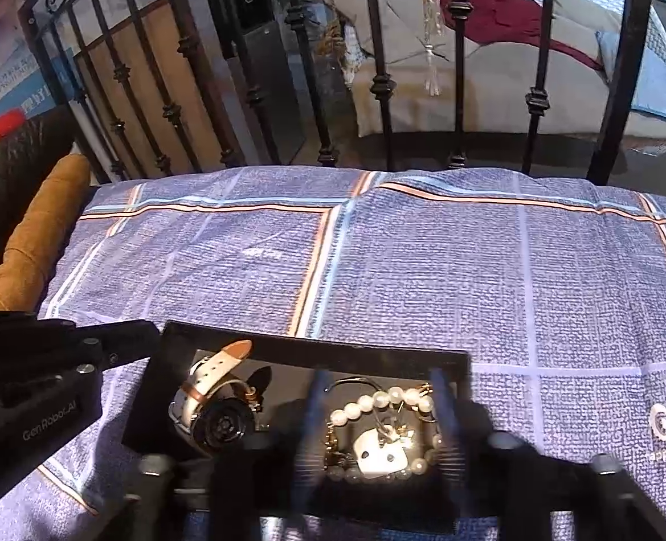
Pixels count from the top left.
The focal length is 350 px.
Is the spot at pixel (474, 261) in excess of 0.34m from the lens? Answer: No
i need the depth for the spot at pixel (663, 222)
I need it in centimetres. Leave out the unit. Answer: 21.8
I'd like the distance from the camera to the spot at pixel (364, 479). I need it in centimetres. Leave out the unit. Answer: 17.2
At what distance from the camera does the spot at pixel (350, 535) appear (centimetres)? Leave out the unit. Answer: 15.3
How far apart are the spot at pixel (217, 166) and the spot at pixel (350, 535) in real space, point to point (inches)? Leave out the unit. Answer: 29.0
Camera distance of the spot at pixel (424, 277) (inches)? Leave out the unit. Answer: 9.9
